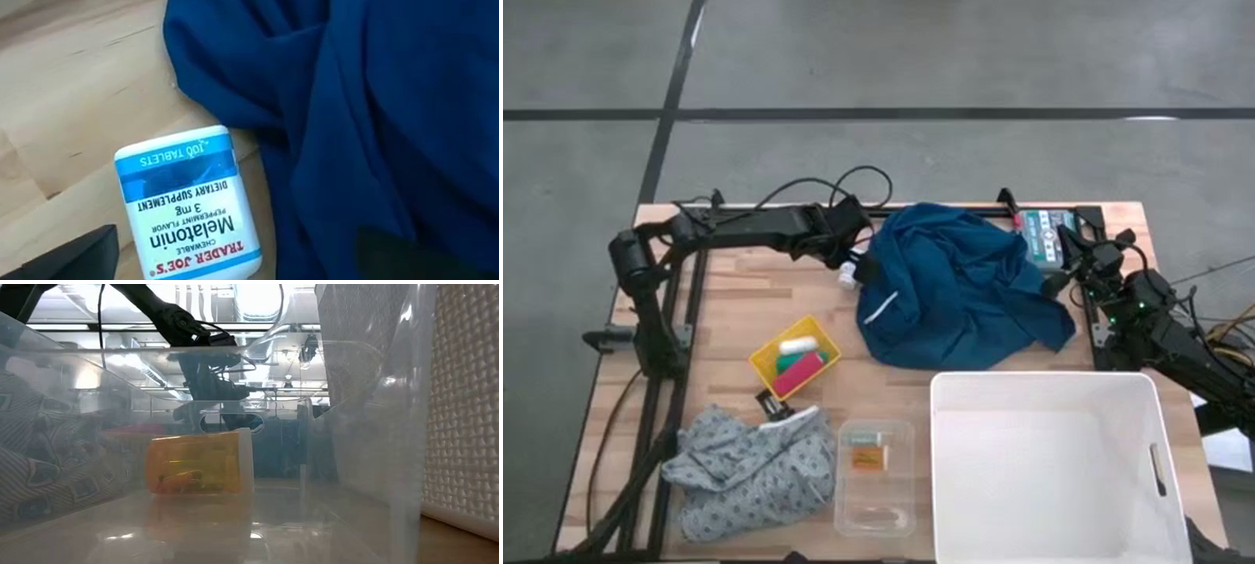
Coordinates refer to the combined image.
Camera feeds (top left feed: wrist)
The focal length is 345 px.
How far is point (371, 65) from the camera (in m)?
0.106
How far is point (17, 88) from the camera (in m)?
0.164
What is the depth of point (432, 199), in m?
0.106
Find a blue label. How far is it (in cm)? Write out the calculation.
Location: (189, 238)
Edges: (172, 146), (204, 274)
Apparent size = sqrt((204 - 172)^2 + (274 - 146)^2) = 132 px
Real size ≈ 5.0 cm
Depth = focal length * real size / apparent size = 345 * 5.0 / 132 = 13.1 cm
